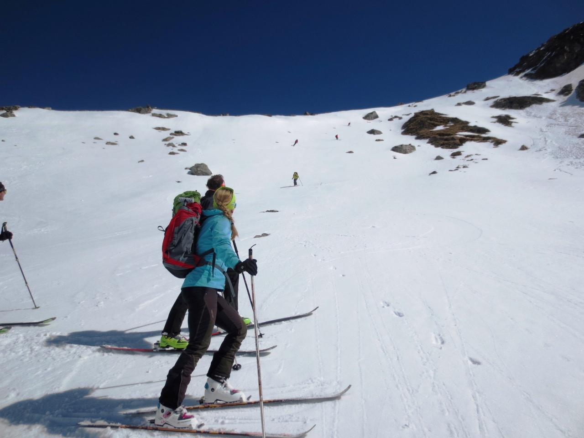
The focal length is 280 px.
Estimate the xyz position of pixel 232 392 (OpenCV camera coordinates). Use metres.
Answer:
(-0.60, 1.74, 2.83)

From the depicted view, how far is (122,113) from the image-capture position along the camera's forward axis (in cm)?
4250

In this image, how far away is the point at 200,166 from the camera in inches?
966

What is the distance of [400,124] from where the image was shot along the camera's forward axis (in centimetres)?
4184

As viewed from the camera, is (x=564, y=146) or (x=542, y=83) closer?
(x=564, y=146)

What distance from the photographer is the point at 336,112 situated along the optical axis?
188 feet

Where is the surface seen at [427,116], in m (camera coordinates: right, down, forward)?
(19.20, -14.56, 39.97)

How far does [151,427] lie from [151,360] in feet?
4.49

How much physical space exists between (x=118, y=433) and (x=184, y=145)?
3318cm

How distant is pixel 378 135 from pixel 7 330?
38.3 metres

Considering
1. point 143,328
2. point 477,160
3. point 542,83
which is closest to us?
point 143,328

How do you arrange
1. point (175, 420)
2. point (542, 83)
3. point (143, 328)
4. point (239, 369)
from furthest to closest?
point (542, 83)
point (143, 328)
point (239, 369)
point (175, 420)

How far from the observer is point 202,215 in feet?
9.48

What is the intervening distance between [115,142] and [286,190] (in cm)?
2322

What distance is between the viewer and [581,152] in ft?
66.3

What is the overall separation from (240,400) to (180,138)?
36.3 metres

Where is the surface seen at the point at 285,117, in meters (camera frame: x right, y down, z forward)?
(-1.06, -17.42, 48.69)

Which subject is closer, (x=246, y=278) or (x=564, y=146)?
(x=246, y=278)

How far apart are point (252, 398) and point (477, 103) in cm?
5692

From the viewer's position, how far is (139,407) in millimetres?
2914

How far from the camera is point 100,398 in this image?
10.0ft

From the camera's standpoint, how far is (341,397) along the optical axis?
2.92m

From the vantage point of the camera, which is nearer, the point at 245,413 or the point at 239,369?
the point at 245,413
